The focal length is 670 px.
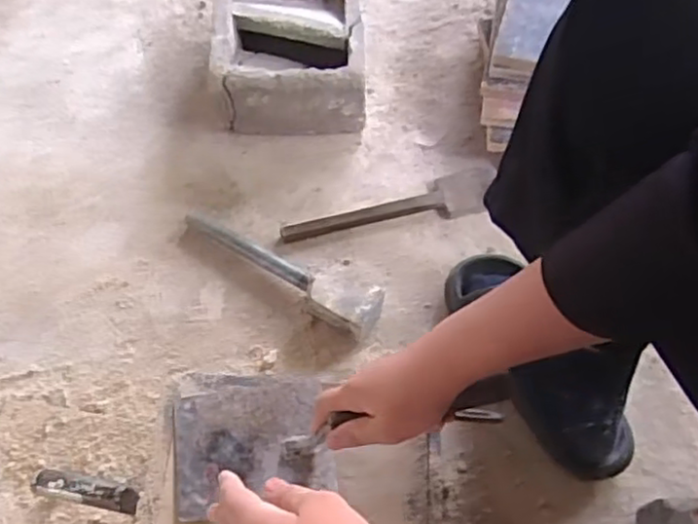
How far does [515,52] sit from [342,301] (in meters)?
0.363

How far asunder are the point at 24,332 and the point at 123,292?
12.1cm

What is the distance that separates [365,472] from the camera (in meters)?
0.556

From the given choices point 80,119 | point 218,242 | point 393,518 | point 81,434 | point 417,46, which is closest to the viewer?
point 393,518

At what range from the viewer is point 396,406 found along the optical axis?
474mm

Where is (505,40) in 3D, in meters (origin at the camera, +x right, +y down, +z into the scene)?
(0.183, -0.262, 0.820)

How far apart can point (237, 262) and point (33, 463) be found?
309 millimetres

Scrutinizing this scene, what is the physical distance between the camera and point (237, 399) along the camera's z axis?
586 mm

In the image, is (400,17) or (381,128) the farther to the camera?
(400,17)

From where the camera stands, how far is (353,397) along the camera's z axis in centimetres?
49.9

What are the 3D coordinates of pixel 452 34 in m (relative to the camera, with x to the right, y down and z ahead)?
(0.145, -0.326, 0.988)

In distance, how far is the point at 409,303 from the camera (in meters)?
0.779

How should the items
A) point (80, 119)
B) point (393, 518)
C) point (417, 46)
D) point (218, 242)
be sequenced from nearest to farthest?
point (393, 518) < point (218, 242) < point (80, 119) < point (417, 46)

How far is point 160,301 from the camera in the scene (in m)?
0.771

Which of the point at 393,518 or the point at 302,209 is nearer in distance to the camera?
the point at 393,518

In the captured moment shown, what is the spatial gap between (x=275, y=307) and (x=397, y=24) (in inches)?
19.00

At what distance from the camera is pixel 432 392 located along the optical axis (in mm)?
469

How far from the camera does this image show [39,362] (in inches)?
28.91

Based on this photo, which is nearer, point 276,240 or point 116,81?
point 276,240

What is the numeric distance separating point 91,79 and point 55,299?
0.331m

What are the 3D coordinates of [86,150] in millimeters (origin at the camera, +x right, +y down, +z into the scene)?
(-347, -147, 860)

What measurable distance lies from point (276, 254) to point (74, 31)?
18.65 inches

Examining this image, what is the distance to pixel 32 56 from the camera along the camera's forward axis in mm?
918
